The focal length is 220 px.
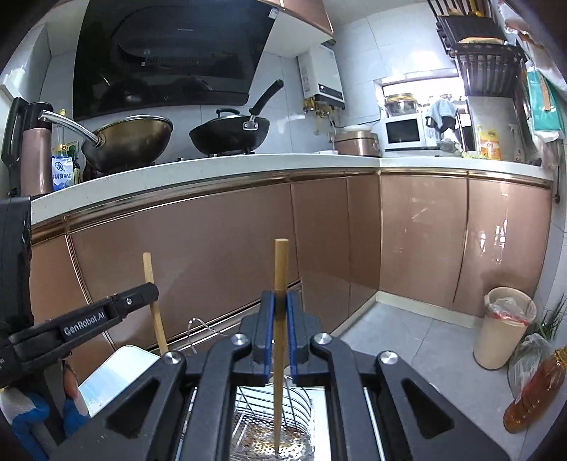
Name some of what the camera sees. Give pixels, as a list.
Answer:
- bin (505,326)

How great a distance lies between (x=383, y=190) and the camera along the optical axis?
94.3 cm

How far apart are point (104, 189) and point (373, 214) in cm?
98.3

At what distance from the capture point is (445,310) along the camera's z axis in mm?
799

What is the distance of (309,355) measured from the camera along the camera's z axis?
7.2 cm

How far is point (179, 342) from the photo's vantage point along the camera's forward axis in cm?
43.0

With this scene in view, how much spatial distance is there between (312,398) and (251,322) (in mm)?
237

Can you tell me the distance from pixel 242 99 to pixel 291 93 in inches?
17.66

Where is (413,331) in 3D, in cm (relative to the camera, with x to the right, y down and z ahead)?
(63.5, 44.3, 83.4)

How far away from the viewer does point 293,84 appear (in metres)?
1.206

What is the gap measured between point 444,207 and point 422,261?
283 mm

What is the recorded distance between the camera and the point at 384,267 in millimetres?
1050

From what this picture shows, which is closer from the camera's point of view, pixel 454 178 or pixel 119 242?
pixel 119 242

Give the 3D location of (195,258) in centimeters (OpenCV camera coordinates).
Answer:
(-18.5, 4.2, 44.3)

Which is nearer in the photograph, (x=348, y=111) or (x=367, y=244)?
(x=367, y=244)

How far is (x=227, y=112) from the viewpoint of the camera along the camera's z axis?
2.405 feet

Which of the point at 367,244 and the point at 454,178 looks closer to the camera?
the point at 454,178

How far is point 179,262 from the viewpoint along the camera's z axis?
0.420 m
